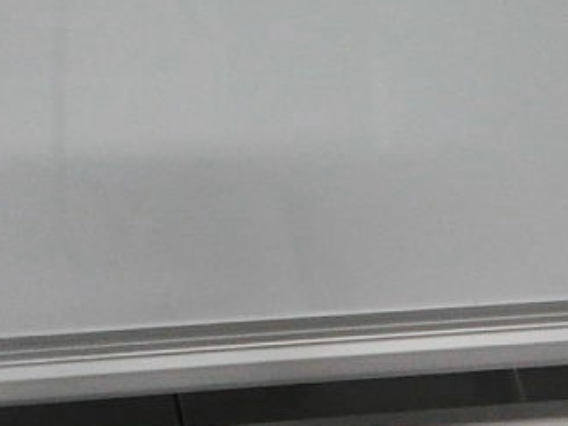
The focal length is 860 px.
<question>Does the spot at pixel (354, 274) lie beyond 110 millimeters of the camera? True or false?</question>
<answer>true</answer>
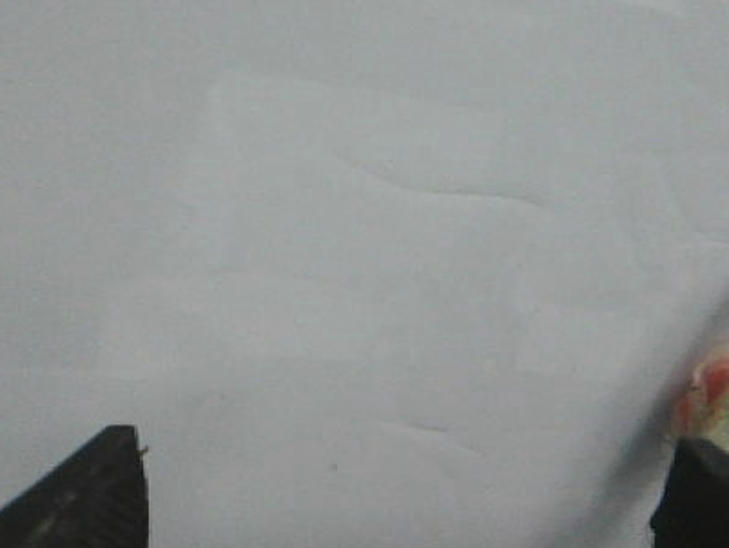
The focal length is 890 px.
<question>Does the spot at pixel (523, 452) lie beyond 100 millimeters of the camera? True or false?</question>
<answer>true</answer>
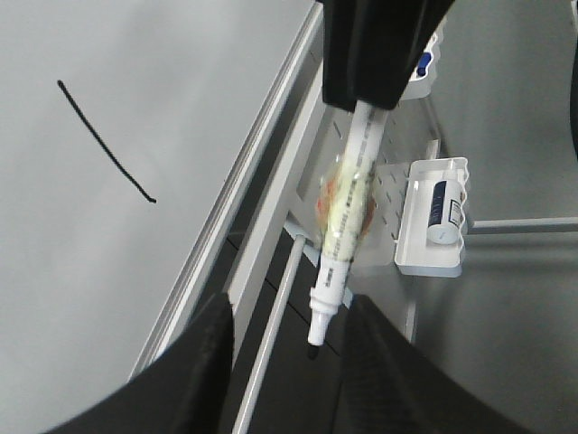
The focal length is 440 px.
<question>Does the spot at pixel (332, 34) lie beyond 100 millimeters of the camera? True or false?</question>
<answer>true</answer>
